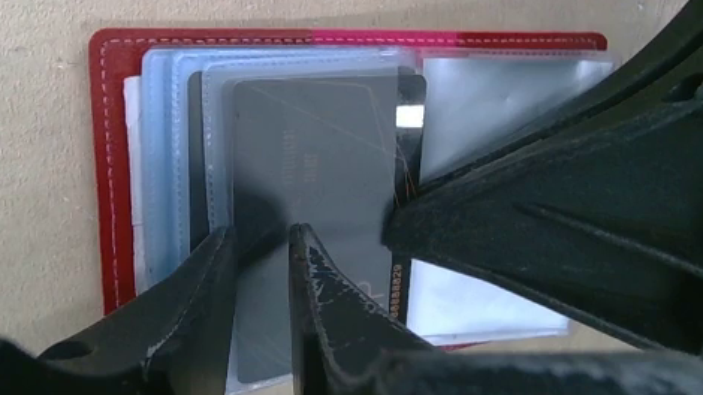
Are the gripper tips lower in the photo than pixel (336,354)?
No.

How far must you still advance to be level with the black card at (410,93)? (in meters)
The black card at (410,93): 0.04 meters.

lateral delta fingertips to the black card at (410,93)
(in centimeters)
My estimate is 4 centimeters to the right.

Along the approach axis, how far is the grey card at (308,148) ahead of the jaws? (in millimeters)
21 millimeters from the fingertips.

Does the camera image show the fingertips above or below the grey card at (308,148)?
In the camera image, the fingertips are below the grey card at (308,148).

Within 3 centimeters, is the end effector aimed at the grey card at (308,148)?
yes

